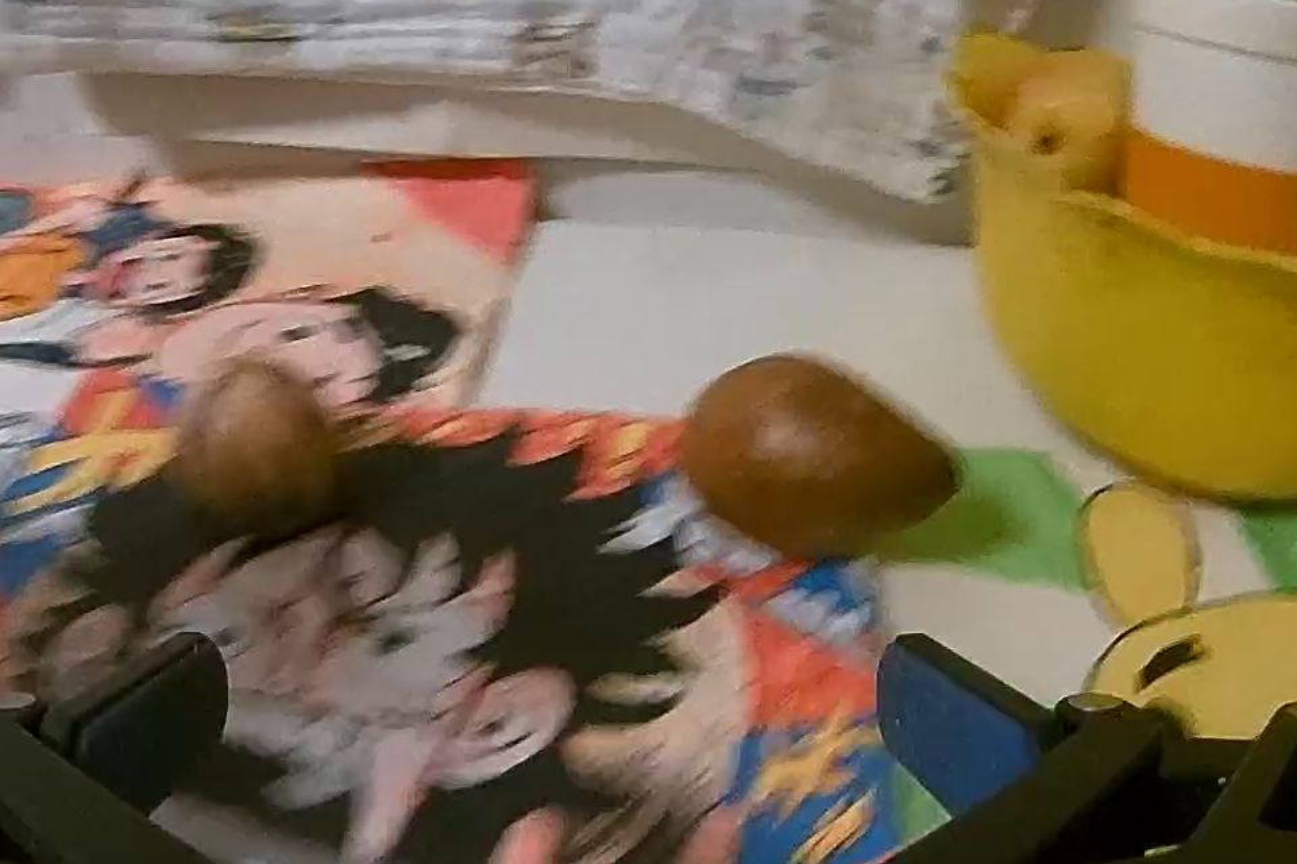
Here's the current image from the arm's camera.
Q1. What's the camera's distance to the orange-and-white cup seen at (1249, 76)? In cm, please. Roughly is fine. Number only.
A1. 22

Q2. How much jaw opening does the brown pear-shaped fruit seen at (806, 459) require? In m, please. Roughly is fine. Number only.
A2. 0.06

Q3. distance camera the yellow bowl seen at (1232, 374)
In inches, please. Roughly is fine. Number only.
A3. 9

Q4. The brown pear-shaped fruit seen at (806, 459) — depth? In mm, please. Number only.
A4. 238

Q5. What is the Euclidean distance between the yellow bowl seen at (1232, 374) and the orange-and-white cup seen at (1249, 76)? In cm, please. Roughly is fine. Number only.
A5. 8

